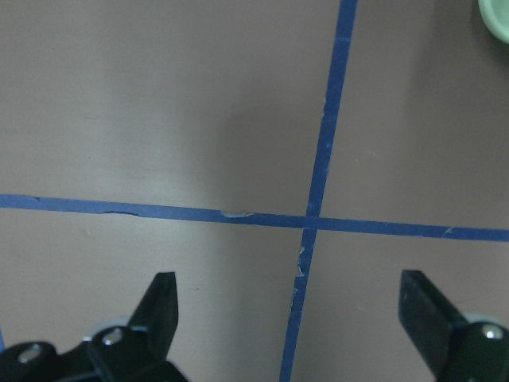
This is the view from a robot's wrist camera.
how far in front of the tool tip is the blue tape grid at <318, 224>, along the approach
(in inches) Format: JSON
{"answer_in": 4.2}

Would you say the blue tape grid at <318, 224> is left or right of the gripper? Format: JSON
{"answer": "right"}

